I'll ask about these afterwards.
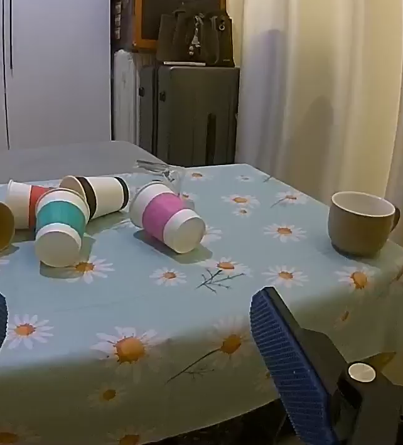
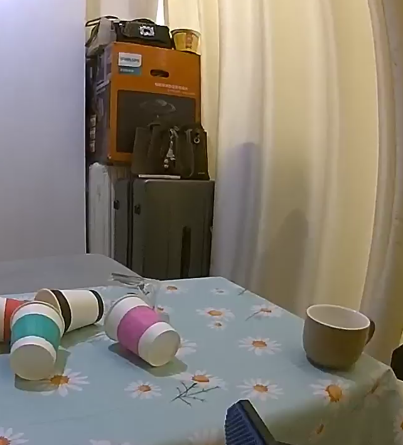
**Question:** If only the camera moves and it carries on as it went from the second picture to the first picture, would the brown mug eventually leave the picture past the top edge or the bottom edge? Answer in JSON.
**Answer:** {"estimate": "the top edge"}

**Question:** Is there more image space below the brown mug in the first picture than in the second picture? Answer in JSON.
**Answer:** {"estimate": "yes"}

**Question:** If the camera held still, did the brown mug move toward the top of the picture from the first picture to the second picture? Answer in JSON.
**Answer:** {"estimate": "no"}

